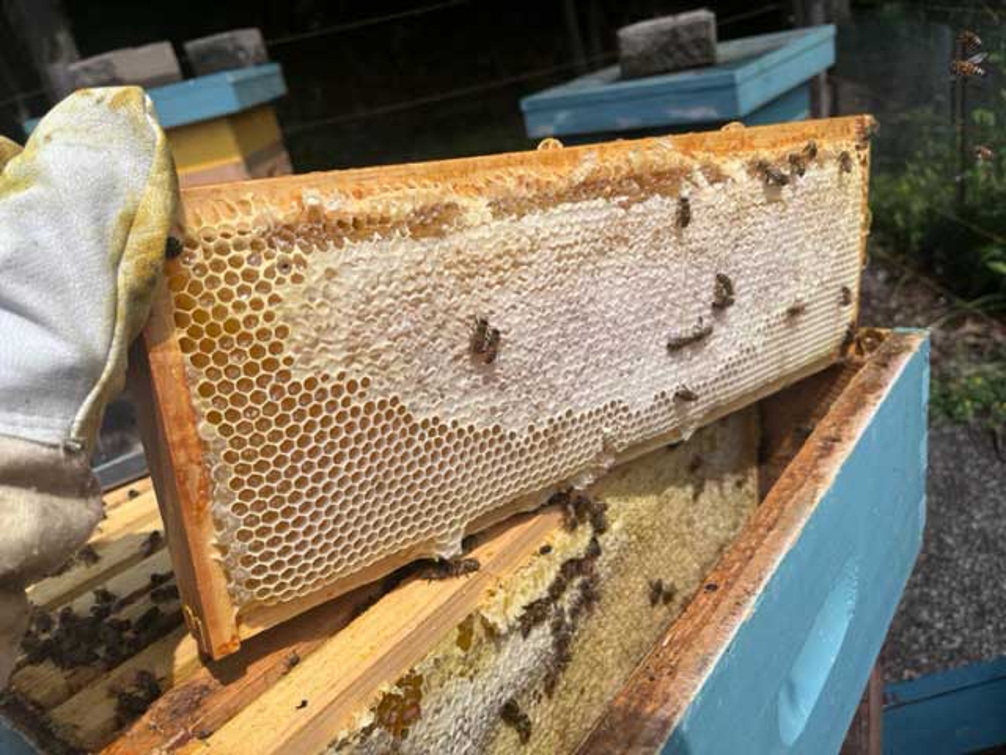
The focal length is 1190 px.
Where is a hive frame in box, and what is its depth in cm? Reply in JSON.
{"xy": [486, 186], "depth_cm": 57.9}
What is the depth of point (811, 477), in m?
0.74
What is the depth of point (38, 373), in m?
0.46
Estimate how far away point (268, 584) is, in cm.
54.4
